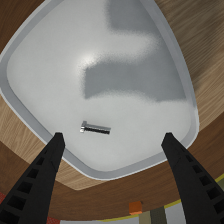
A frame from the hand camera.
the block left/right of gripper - Right.
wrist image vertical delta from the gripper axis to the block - 0.391 m down.
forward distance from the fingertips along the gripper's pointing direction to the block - 0.043 m.
